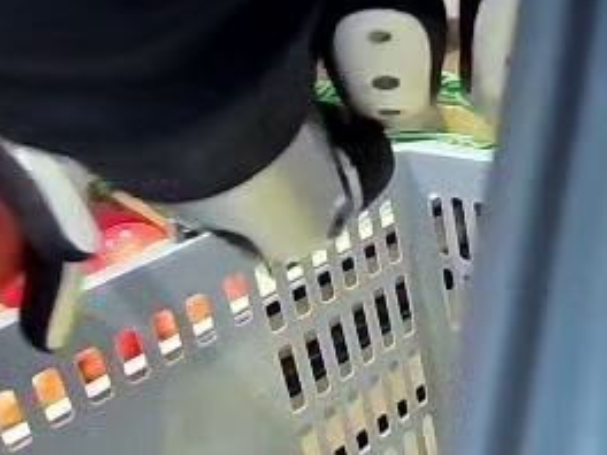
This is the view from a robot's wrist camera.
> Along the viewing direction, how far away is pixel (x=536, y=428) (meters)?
0.055 m
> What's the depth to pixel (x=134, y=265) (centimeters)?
29.6 cm
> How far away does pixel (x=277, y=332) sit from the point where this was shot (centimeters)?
33.8 cm
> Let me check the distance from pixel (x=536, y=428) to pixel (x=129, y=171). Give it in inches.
2.1 in
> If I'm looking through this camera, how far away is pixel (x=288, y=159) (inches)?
3.8 in
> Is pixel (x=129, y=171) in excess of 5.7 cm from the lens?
yes
